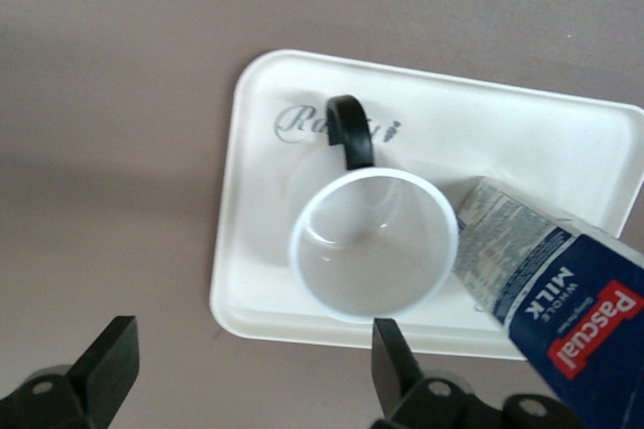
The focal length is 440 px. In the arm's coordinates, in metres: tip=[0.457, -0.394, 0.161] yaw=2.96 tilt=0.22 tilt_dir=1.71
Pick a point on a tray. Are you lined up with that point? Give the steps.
Tray: pixel (571, 151)
Spot straight below the gripper: (252, 201)
Gap right in the picture ≈ 0.236 m
Gap up in the picture ≈ 0.029 m
Picture right, in the arm's axes = (cos(yaw), sin(yaw)) = (cos(2.96), sin(2.96)) = (-0.984, 0.181)
Picture up, in the arm's axes = (-sin(yaw), cos(yaw)) = (-0.181, -0.984)
Move = gap right * picture right + gap up * picture up = 0.236 * (-0.984, 0.181) + 0.029 * (-0.181, -0.984) = (-0.237, 0.014) m
New position = tip + move = (0.457, -0.394) + (-0.237, 0.014) = (0.220, -0.380) m
Distance to move = sqrt((-0.237)^2 + 0.014^2) = 0.237 m
Lined up (within 0.02 m)? 0.237 >= 0.02, so no
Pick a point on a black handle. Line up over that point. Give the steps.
Black handle: pixel (348, 128)
Spot straight below the gripper: (252, 201)
Gap right in the picture ≈ 0.053 m
Gap up in the picture ≈ 0.064 m
Picture right, in the arm's axes = (cos(yaw), sin(yaw)) = (cos(2.96), sin(2.96)) = (-0.984, 0.181)
Picture up, in the arm's axes = (-sin(yaw), cos(yaw)) = (-0.181, -0.984)
Move = gap right * picture right + gap up * picture up = 0.053 * (-0.984, 0.181) + 0.064 * (-0.181, -0.984) = (-0.064, -0.053) m
New position = tip + move = (0.457, -0.394) + (-0.064, -0.053) = (0.393, -0.447) m
Distance to move = sqrt((-0.064)^2 + (-0.053)^2) = 0.083 m
Lined up to begin with (within 0.02 m)? 0.083 >= 0.02, so no
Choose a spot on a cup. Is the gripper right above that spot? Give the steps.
Cup: pixel (373, 241)
Spot straight below the gripper: (252, 201)
Gap right in the picture ≈ 0.089 m
Gap up in the picture ≈ -0.034 m
Picture right, in the arm's axes = (cos(yaw), sin(yaw)) = (cos(2.96), sin(2.96)) = (-0.984, 0.181)
Picture up, in the arm's axes = (-sin(yaw), cos(yaw)) = (-0.181, -0.984)
Move = gap right * picture right + gap up * picture up = 0.089 * (-0.984, 0.181) + (-0.034) * (-0.181, -0.984) = (-0.081, 0.050) m
New position = tip + move = (0.457, -0.394) + (-0.081, 0.050) = (0.376, -0.344) m
Distance to move = sqrt((-0.081)^2 + 0.050^2) = 0.095 m
Lined up (within 0.02 m)? 0.095 >= 0.02, so no
